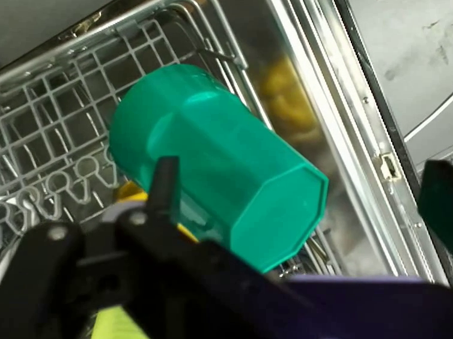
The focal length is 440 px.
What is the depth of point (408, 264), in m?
0.505
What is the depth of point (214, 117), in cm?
23.6
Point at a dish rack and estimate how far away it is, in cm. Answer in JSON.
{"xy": [5, 147], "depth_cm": 27.4}
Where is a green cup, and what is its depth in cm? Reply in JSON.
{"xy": [253, 188], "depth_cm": 20.5}
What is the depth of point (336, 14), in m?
0.440
